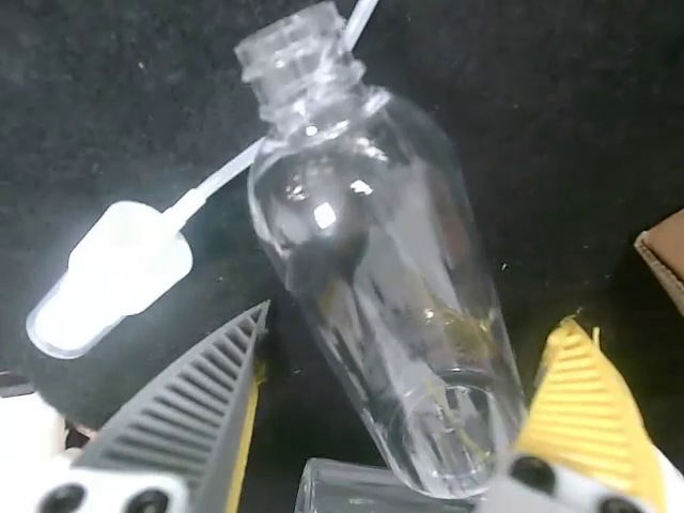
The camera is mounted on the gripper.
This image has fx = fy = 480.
Query: How much more distant than the black tabletop at x=128, y=97 is the surface at x=285, y=424?
[A] 0.033 m
[B] 0.048 m
[C] 0.023 m
Result: [B] 0.048 m
Query: Which would the camera see as farther away: the surface at x=197, y=428 or the surface at x=93, y=226?
[A] the surface at x=197, y=428
[B] the surface at x=93, y=226
Result: [B] the surface at x=93, y=226
Query: Out of the surface at x=231, y=246 and the surface at x=373, y=30, which is closer in?
[A] the surface at x=231, y=246
[B] the surface at x=373, y=30
Result: [B] the surface at x=373, y=30
